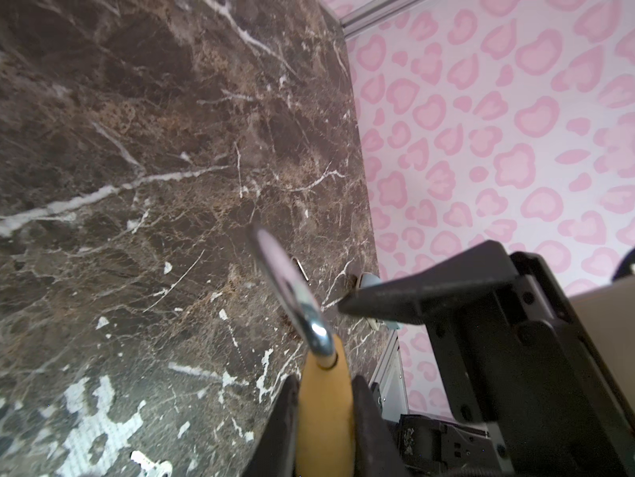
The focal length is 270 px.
- what depth is the spot at (45, 43) at
In inches, please.
= 6.3
- Estimate the camera's range to the spot at (307, 158). In inches, please.
= 16.2
- If I drew a straight line from the spot at (215, 75) to the spot at (307, 158), how long would it be in inches?
= 6.7
- Guess how far the spot at (366, 427) is from the lens. In inches, please.
= 2.6
- I need to know which of the spot at (379, 446) and the spot at (613, 317) is farther from the camera.
= spot at (613, 317)
- Tell me the distance from the viewpoint to the spot at (215, 75). In inches, please.
= 10.6
